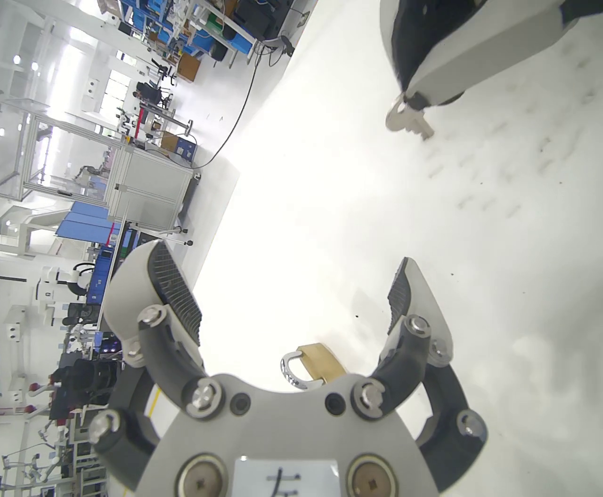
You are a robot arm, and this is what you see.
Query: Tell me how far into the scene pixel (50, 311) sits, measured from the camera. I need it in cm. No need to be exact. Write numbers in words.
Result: three hundred fifteen centimetres
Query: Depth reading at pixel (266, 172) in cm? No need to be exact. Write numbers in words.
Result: thirty-seven centimetres
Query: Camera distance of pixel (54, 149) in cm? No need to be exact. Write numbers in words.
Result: two hundred thirty-one centimetres
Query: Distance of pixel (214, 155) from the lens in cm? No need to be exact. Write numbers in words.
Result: two hundred seventy-one centimetres
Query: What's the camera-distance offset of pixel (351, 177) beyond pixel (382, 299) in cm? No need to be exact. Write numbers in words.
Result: five centimetres
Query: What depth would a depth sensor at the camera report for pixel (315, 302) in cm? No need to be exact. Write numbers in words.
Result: twenty-five centimetres
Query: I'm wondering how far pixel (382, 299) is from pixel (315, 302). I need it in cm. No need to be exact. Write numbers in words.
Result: eight centimetres
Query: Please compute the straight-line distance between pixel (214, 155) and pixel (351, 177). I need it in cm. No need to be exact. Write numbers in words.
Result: two hundred eighty-seven centimetres
